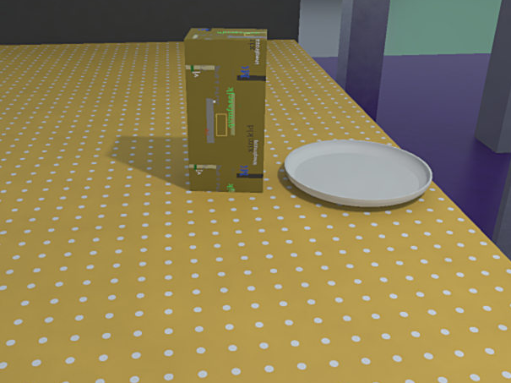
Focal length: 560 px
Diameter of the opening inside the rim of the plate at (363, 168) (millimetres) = 172
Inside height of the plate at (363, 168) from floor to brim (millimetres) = 14
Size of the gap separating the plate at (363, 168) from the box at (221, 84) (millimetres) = 26
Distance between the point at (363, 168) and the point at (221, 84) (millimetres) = 226
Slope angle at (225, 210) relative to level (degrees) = 0
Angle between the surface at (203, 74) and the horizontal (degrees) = 90
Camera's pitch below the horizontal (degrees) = 27
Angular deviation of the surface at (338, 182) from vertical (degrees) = 90
